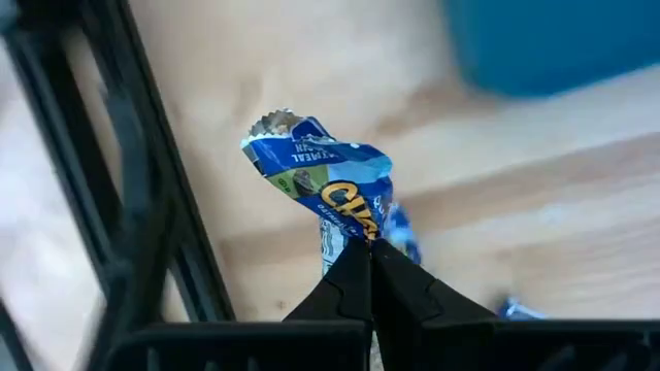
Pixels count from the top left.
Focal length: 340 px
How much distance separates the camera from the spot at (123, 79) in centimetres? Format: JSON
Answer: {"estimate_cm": 22.3}
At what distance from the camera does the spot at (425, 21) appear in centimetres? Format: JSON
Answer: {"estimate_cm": 19.8}
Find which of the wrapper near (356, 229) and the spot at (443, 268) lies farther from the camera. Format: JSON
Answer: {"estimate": "spot at (443, 268)"}
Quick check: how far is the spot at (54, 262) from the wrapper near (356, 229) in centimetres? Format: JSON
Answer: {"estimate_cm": 30.5}
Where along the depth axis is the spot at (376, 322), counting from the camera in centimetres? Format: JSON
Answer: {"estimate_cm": 8.7}
